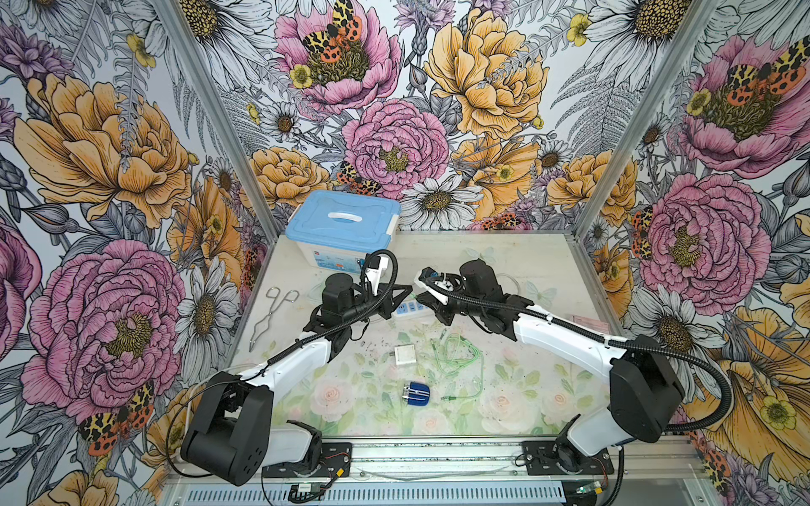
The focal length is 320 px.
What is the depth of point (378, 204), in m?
1.08
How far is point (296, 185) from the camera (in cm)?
111.6
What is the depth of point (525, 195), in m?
1.16
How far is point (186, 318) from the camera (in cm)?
79.7
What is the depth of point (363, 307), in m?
0.72
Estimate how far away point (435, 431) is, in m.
0.80
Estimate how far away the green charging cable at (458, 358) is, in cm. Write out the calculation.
Opposite edges: (436, 361), (481, 354)
Actual span: about 13.0 cm
Apparent span = sqrt((481 - 436)^2 + (361 - 354)^2) = 46 px
Depth = focal length * actual span / apparent span = 320 * 13.0 / 46 = 90.4 cm
